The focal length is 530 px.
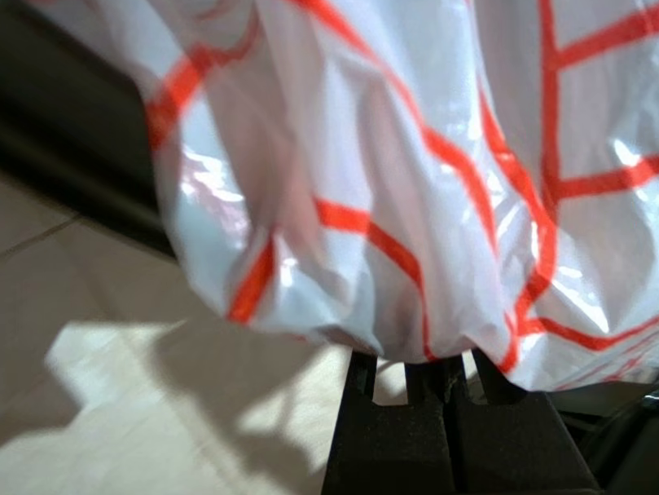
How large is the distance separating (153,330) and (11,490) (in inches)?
4.75

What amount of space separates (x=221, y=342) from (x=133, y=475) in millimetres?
106

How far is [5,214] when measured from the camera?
31.9 centimetres

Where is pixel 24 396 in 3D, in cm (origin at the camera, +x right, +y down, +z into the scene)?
(-17.9, 8.8, 32.0)

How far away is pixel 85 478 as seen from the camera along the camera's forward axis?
0.34 meters

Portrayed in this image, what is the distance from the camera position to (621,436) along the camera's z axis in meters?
0.35

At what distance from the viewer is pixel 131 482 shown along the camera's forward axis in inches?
13.91

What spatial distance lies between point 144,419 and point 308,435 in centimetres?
13.9

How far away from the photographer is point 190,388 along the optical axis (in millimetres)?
384

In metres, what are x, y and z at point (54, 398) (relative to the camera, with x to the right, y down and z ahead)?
(-0.166, 0.092, 0.329)

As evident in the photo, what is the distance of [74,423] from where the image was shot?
0.34 metres

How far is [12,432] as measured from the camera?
0.32m

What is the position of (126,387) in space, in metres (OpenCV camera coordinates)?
(-0.133, 0.093, 0.356)

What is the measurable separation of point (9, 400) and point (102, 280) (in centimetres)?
8.6

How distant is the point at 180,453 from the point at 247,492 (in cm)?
6.4

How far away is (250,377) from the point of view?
0.42 m

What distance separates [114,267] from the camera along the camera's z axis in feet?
1.18
